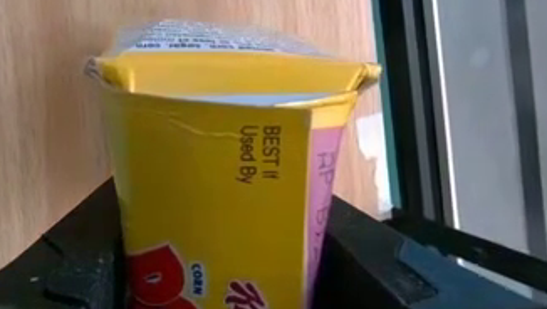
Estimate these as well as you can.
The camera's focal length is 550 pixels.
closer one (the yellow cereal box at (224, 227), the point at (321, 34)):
The yellow cereal box at (224, 227).
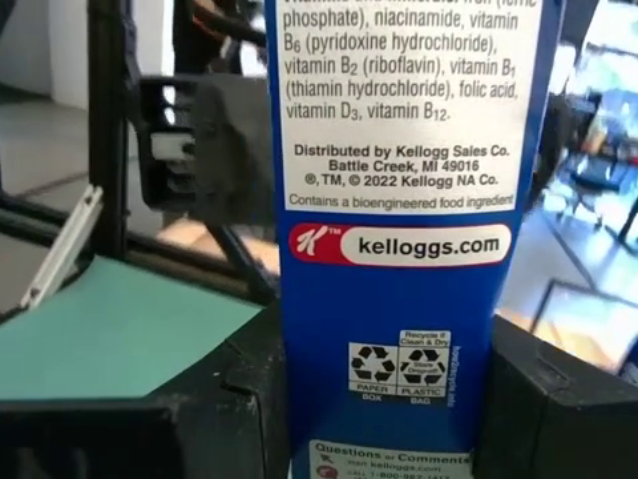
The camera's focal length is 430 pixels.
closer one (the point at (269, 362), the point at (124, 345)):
The point at (269, 362).
